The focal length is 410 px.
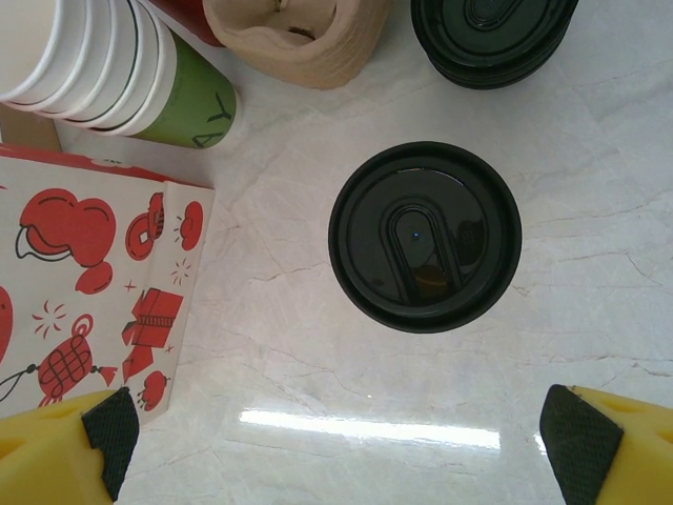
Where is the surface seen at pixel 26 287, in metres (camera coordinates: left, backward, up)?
(0.162, -0.218, -0.018)

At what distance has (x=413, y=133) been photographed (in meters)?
0.300

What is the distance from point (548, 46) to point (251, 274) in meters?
0.259

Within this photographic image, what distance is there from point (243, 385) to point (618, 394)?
275 millimetres

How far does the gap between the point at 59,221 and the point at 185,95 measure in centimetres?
11.1

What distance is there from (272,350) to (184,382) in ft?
0.319

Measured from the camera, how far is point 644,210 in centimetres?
25.4

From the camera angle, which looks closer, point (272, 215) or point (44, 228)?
point (44, 228)

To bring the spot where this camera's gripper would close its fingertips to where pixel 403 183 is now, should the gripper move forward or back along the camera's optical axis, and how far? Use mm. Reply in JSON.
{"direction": "forward", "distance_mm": 92}

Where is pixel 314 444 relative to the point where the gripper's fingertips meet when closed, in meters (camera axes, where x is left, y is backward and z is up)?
(0.015, -0.239, -0.118)

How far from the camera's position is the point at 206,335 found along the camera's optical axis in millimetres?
364

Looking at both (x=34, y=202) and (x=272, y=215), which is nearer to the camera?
(x=34, y=202)

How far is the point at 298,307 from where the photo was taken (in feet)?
1.095

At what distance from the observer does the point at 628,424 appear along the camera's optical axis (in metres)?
0.070

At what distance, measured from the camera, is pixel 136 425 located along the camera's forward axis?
0.310 feet

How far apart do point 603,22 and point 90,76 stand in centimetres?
30.3

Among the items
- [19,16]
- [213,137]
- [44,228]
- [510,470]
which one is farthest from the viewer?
[213,137]

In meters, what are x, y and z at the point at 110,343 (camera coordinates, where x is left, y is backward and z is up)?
(0.155, -0.288, -0.063)

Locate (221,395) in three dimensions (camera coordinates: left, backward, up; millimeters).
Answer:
(96, -360, -123)

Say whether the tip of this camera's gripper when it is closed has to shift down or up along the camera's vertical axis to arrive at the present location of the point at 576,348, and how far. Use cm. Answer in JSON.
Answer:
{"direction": "down", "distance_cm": 2.7}

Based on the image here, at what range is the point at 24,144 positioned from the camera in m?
0.379

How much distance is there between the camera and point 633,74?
0.834 feet

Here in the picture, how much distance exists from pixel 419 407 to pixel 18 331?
0.257 m

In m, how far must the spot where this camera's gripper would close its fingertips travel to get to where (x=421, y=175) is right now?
0.119

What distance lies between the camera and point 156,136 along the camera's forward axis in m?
0.281

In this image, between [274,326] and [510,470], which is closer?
[510,470]

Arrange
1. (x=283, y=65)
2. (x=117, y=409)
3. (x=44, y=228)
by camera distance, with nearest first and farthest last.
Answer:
(x=117, y=409), (x=44, y=228), (x=283, y=65)
